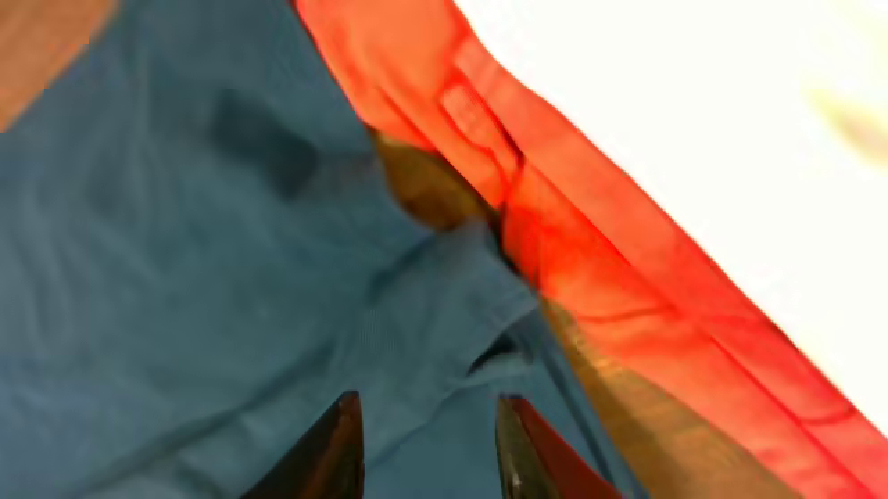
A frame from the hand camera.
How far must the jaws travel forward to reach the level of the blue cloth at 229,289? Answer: 11.2 cm.
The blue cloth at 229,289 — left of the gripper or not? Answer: Yes
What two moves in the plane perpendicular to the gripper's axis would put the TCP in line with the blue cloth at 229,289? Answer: Left by 10.0 cm, down by 3.4 cm.
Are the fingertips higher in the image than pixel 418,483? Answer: Yes.
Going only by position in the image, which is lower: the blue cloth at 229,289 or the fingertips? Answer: The fingertips.
